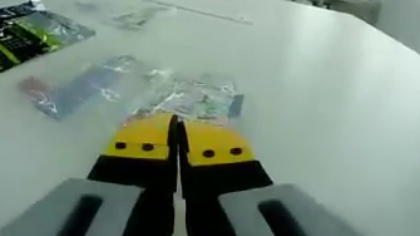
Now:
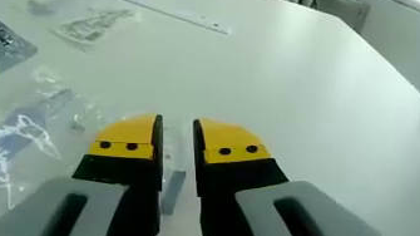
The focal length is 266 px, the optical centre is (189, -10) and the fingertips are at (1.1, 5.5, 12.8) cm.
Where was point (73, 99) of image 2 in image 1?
[133, 63]
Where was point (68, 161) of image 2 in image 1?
[131, 109]
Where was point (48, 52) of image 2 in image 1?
[104, 34]
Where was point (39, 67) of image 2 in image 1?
[98, 44]
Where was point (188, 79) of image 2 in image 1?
[226, 52]
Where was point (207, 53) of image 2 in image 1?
[237, 36]
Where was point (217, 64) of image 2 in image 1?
[247, 43]
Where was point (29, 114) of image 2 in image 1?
[96, 74]
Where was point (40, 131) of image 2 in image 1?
[107, 86]
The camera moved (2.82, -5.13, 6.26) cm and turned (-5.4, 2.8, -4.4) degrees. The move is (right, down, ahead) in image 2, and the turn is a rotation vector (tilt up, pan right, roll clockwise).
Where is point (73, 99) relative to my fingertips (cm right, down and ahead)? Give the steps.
Same point in image 1: (133, 63)
Lens distortion: too large to triangulate
Depth by eye ≈ 20.4 cm
Right of the camera ≈ -10.3 cm
Down from the camera ≈ 9.6 cm
Offset = (right, down, depth) - fingertips = (-10.3, 9.6, 20.4) - (1.1, 5.5, 12.8) = (-11.4, 4.1, 7.6) cm
Would the fingertips close on that exact spot? no
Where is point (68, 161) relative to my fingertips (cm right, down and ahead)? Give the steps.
Same point in image 1: (131, 109)
Lens distortion: too large to triangulate
Depth by eye ≈ 14.1 cm
Right of the camera ≈ -8.4 cm
Down from the camera ≈ 11.8 cm
Offset = (right, down, depth) - fingertips = (-8.4, 11.8, 14.1) - (1.1, 5.5, 12.8) = (-9.5, 6.3, 1.3) cm
Would the fingertips close on that exact spot? no
